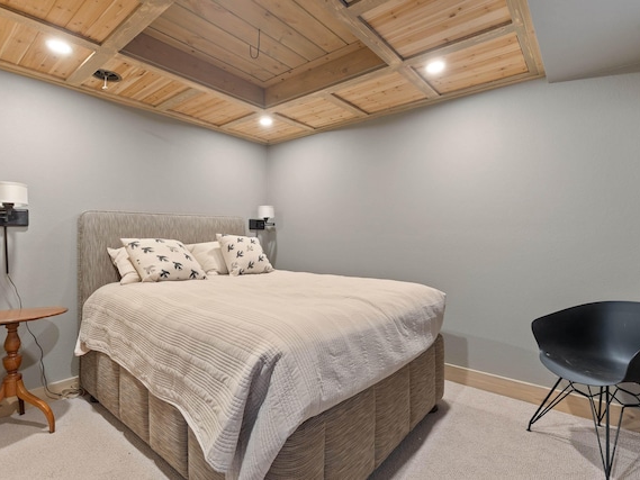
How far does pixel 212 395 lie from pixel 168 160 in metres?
2.64

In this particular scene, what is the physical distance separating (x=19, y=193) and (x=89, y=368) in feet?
4.13

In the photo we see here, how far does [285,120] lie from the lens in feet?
11.3

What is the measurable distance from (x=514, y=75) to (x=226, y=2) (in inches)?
82.5

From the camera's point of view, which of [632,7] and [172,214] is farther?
[172,214]

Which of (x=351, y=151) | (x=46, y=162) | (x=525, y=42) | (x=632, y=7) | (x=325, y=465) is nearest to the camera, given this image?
(x=325, y=465)

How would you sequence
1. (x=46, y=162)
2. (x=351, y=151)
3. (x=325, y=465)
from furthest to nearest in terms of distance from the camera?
(x=351, y=151), (x=46, y=162), (x=325, y=465)

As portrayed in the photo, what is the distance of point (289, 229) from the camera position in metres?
4.10

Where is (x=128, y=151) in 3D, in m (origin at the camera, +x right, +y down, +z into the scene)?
(-1.70, -0.79, 2.94)

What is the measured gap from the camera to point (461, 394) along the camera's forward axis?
2589 mm

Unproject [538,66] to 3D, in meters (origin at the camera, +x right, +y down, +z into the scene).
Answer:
(1.52, -1.21, 2.36)

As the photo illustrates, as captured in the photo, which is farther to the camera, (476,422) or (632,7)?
(476,422)

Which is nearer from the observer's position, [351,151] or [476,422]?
[476,422]

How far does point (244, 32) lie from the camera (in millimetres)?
2278

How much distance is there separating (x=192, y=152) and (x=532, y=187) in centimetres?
310

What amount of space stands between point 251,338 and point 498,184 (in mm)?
2335

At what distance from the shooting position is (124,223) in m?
2.82

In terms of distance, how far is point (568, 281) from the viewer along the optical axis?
2.38 m

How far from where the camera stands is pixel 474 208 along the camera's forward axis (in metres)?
2.77

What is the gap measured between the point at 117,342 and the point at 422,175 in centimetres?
266

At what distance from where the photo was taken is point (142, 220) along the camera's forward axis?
2.95 meters

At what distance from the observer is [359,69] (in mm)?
2488

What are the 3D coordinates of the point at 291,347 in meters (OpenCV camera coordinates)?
(-0.10, 0.39, 1.19)
